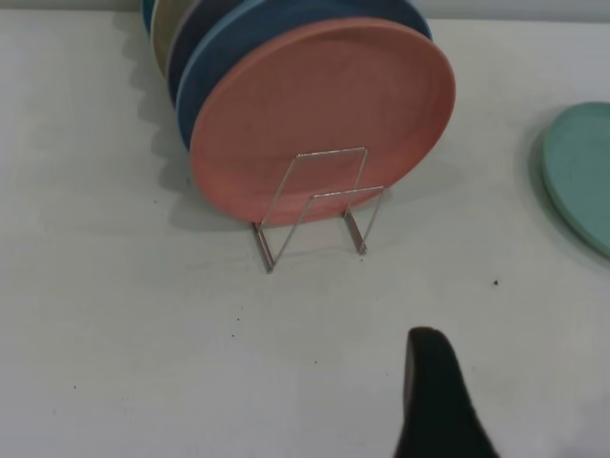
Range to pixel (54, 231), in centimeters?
approx. 46 cm
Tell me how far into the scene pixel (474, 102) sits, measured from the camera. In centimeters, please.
approx. 63 cm
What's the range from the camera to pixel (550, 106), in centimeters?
approx. 66 cm
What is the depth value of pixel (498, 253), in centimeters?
approx. 54 cm
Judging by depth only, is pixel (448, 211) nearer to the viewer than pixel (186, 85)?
no
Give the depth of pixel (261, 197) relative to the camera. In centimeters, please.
approx. 48 cm
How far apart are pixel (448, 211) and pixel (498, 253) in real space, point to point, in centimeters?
approx. 6 cm
